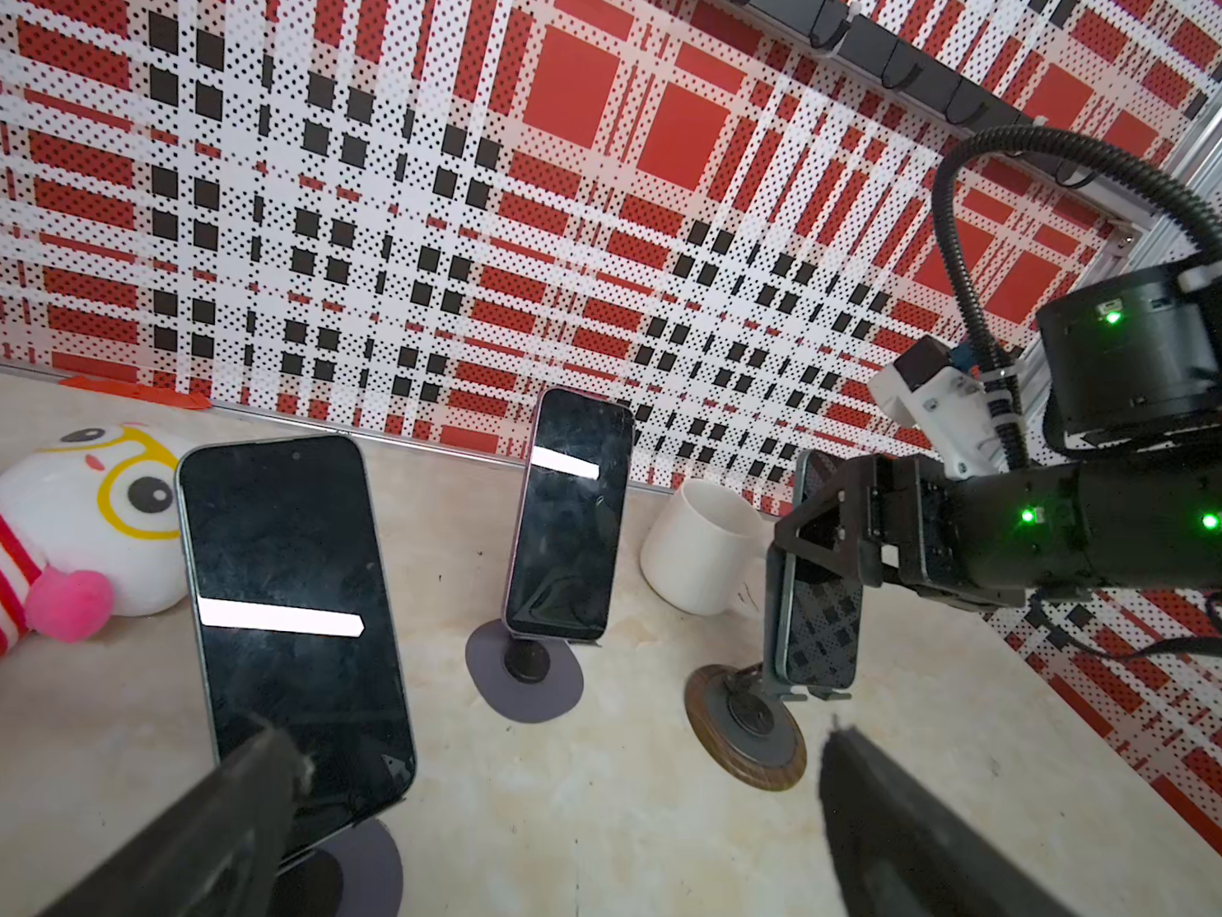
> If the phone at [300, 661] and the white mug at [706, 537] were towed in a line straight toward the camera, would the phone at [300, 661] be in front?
yes
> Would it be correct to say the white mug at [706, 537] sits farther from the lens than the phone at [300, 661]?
yes
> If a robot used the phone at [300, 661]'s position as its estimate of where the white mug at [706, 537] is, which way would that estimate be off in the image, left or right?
left
